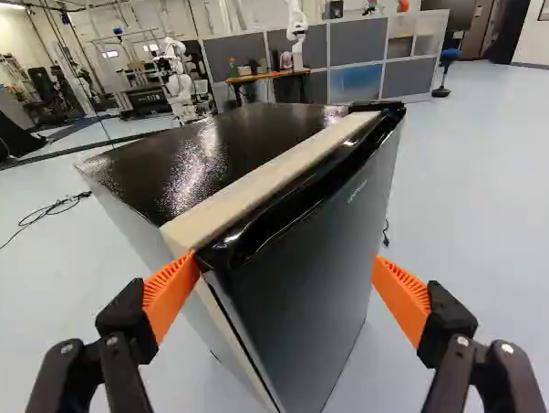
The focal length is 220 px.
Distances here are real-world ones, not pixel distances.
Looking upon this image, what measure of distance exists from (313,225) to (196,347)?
0.888m

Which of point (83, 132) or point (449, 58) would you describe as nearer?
point (449, 58)

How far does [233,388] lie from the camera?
721 millimetres

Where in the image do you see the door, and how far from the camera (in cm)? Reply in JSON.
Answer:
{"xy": [307, 292], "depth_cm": 29.2}

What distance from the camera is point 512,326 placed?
72.3 centimetres

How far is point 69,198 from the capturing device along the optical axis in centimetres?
221.7

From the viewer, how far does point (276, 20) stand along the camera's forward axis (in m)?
6.511

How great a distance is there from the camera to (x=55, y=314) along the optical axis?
1.092 meters

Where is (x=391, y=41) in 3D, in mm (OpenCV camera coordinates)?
(1702, -2385, 3041)

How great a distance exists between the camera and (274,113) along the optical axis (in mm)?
506

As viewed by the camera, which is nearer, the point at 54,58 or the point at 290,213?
the point at 290,213

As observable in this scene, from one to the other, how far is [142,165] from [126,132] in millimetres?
5071

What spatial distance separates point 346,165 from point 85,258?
1765mm

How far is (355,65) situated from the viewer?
3.182 m

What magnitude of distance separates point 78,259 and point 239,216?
1.752m

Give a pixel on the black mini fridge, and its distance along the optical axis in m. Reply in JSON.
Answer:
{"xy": [208, 160], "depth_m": 0.324}

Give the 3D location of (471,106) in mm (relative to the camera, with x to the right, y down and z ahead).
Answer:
(2864, -1458, 2940)

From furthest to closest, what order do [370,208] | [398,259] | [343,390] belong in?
1. [398,259]
2. [343,390]
3. [370,208]

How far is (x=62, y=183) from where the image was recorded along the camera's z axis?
259.2 centimetres
